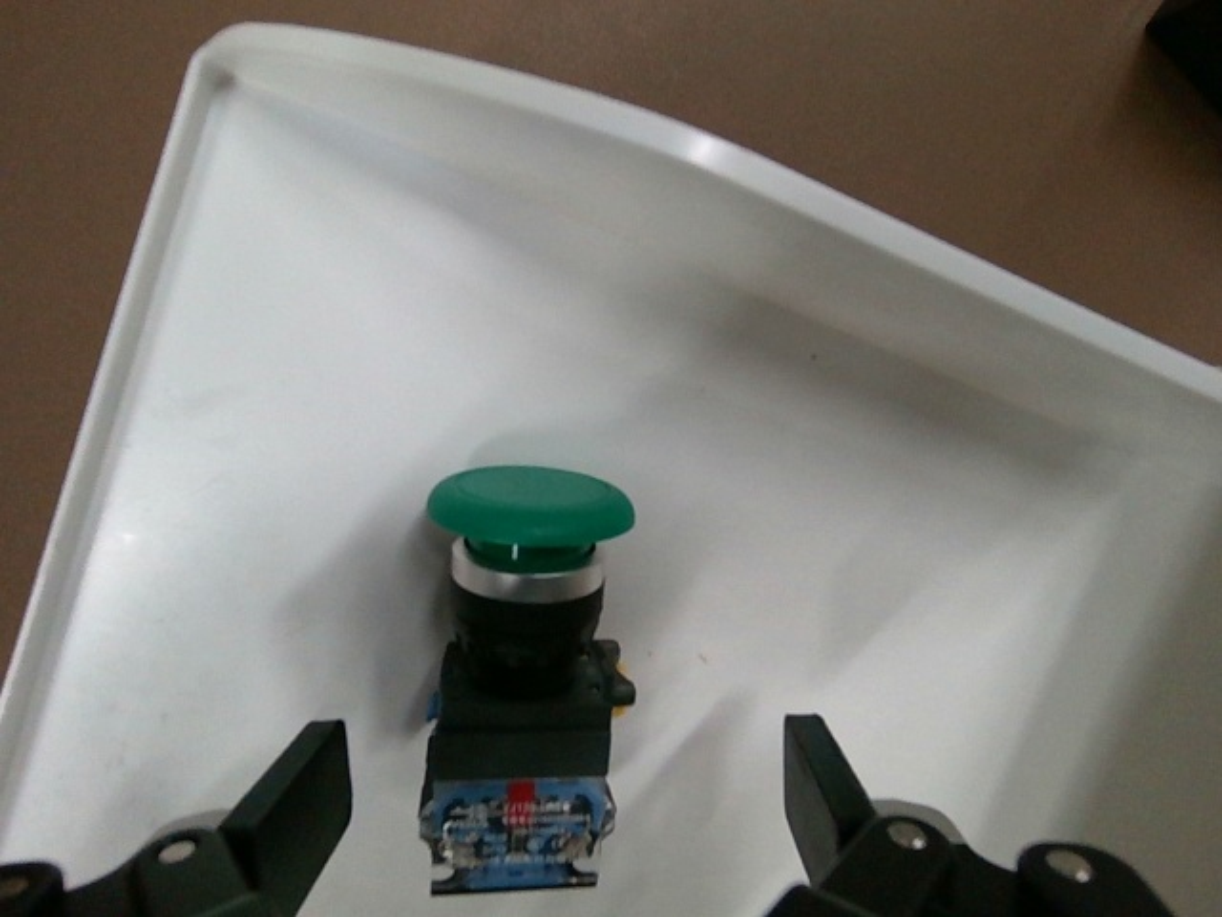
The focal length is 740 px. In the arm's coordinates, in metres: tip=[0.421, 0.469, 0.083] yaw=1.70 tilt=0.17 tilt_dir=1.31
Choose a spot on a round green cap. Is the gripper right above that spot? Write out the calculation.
Round green cap: at (503, 505)
Where the gripper would land: (566, 730)
Gap right in the picture ≈ -0.012 m
Gap up in the picture ≈ 0.056 m
Picture right, in the arm's axes = (cos(yaw), sin(yaw)) = (cos(1.70), sin(1.70)) = (-0.129, 0.992)
Picture up, in the arm's axes = (-sin(yaw), cos(yaw)) = (-0.992, -0.129)
Move = gap right × picture right + gap up × picture up = -0.012 × (-0.129, 0.992) + 0.056 × (-0.992, -0.129) = (-0.054, -0.019) m
Goal = tip + move = (0.421, 0.469) + (-0.054, -0.019) = (0.367, 0.450) m
Length of the move = √((-0.054)² + (-0.019)²) = 0.057 m
Lined up (within 0.02 m)? 0.057 ≥ 0.02, so no
